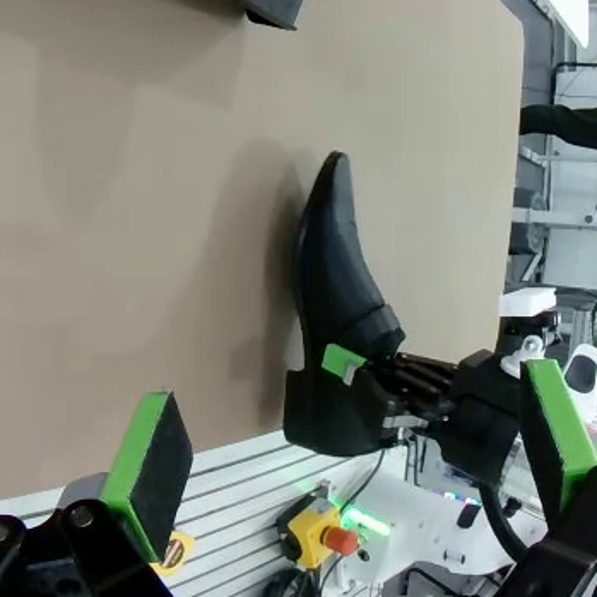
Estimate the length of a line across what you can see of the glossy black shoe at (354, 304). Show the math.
Physical size ≈ 7.9 cm
Edges: (296, 301), (388, 307)
Size in the image = √((388 − 296)² + (307 − 301)²) = 92 px
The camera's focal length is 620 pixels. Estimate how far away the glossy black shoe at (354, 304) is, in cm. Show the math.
Depth = focal length × physical size / size in the image = 620 × 7.9 / 92 = 53.2 cm
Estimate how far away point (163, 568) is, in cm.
61.3
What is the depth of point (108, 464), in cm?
41.9
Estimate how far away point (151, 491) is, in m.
0.12
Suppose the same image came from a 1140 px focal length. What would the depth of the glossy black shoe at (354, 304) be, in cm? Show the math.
Depth = focal length × physical size / size in the image = 1140 × 7.9 / 92 = 97.9 cm
